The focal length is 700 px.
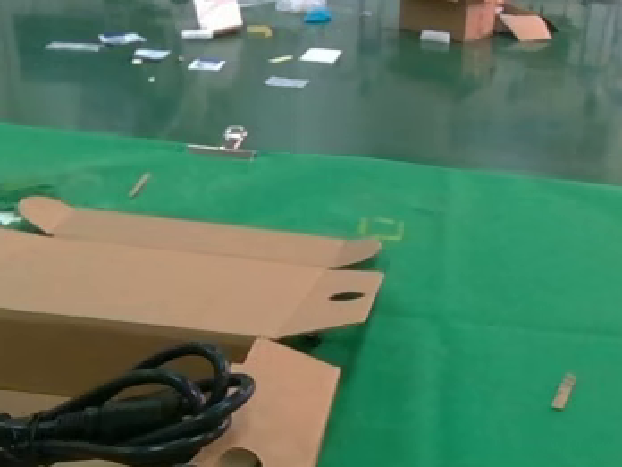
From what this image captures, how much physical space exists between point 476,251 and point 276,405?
0.28 m

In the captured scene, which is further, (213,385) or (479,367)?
(479,367)

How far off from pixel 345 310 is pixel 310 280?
0.08 meters

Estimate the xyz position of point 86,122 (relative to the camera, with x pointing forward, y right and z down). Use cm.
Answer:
(285.5, -86.7, -43.8)

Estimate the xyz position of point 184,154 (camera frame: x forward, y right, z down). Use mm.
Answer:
(760, -131, -84)

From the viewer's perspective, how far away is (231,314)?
45.3 cm

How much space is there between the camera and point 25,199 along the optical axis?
0.66 metres

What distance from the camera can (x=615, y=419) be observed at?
1.355 feet

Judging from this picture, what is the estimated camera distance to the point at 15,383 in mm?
444

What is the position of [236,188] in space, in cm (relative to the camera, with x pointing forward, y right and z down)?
(69.5, -7.0, -4.4)

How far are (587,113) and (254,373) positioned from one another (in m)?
2.96

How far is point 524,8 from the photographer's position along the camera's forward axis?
4.47m

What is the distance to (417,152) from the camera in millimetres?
2641

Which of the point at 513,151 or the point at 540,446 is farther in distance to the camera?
the point at 513,151

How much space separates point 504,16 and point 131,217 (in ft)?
12.77

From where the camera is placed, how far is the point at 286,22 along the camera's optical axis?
13.443 ft

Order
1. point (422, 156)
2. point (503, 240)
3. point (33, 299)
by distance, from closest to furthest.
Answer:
point (33, 299), point (503, 240), point (422, 156)

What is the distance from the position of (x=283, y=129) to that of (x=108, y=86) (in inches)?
34.87

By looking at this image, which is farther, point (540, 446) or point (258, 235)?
point (258, 235)

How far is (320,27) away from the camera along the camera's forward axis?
4.03 meters

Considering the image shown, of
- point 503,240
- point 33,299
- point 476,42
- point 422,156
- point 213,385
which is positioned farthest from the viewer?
point 476,42

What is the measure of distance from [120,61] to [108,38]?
14.20 inches

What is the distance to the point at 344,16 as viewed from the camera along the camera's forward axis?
421.7 cm
